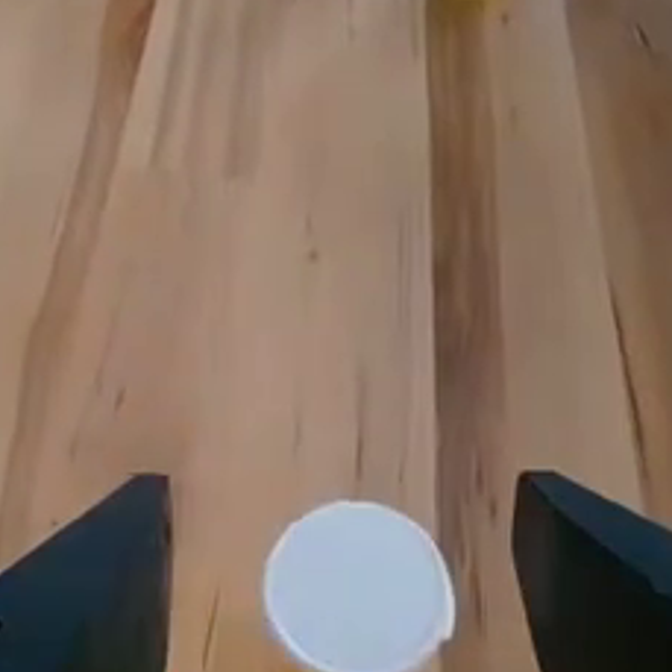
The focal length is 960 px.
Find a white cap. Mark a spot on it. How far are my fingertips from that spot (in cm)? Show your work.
Where the fingertips would meet: pixel (361, 510), depth ~ 10.9 cm
White cap: pixel (356, 582), depth ~ 13.1 cm
Forward = object depth - fingertip depth = 13.1 - 10.9 = 2.2 cm
Right of the fingertips ~ 0.1 cm
Down from the fingertips ~ 1.4 cm
Distance = sqrt(forward**2 + right**2 + down**2) = sqrt(2.2**2 + 0.1**2 + 1.4**2) = 2.6 cm
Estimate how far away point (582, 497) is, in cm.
9.8
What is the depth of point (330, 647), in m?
0.126
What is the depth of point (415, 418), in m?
0.217
